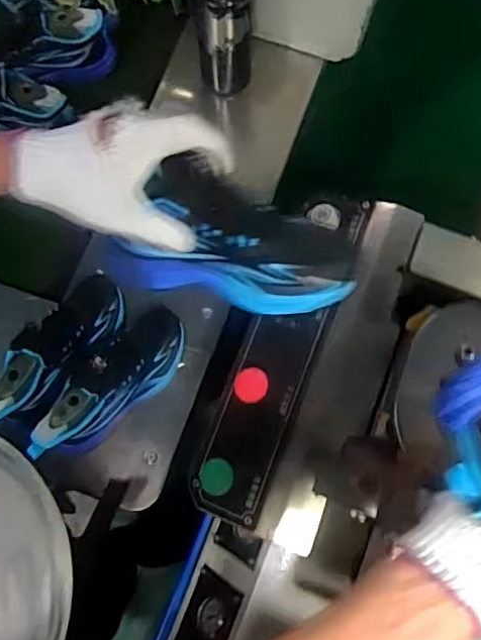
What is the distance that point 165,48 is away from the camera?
0.997 metres

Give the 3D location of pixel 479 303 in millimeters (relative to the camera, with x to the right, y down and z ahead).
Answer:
(239, -17, 567)

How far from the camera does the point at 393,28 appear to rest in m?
2.092

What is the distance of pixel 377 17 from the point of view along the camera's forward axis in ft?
6.950

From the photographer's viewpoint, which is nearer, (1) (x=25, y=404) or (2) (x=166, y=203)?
(2) (x=166, y=203)

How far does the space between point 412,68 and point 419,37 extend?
10.0cm

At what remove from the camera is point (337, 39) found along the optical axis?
2.867ft

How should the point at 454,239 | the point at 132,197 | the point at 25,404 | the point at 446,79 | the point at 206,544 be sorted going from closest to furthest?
the point at 132,197 < the point at 454,239 < the point at 25,404 < the point at 206,544 < the point at 446,79

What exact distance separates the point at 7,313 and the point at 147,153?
1.653 ft

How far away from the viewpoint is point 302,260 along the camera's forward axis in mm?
440

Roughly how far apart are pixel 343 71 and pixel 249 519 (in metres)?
1.928

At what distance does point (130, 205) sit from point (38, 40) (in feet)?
1.939

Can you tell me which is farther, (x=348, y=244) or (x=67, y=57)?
(x=67, y=57)

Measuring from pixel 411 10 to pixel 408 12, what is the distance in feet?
0.049

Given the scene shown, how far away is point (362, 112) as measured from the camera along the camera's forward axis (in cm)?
204.6

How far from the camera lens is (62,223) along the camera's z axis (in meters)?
0.833

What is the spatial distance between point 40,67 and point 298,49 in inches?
16.32

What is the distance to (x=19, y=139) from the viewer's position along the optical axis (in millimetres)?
425

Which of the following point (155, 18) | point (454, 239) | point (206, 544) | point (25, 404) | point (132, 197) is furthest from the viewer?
point (155, 18)

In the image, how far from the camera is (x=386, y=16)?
210.9 centimetres

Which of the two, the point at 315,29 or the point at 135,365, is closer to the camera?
the point at 135,365

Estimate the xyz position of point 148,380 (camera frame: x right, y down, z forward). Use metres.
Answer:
(-0.125, 0.081, 0.764)

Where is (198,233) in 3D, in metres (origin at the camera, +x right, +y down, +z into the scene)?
(-0.033, -0.068, 0.449)
